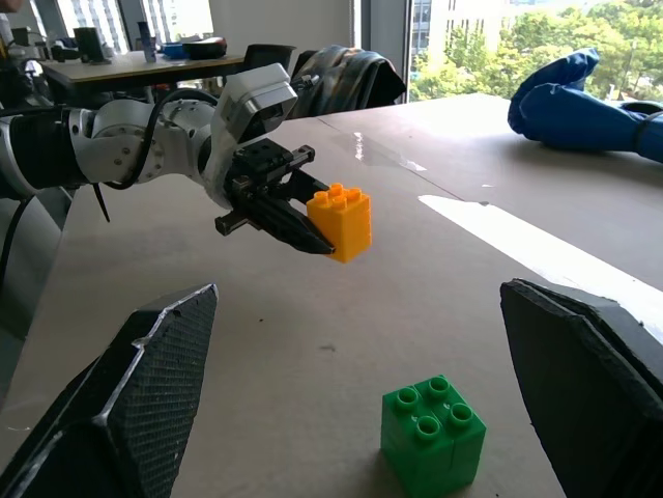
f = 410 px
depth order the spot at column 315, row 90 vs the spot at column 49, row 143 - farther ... spot at column 315, row 90
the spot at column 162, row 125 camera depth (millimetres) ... 321
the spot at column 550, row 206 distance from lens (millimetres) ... 405
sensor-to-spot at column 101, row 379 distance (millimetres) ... 62
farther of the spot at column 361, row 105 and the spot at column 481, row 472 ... spot at column 361, row 105
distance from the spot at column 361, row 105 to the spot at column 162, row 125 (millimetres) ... 756
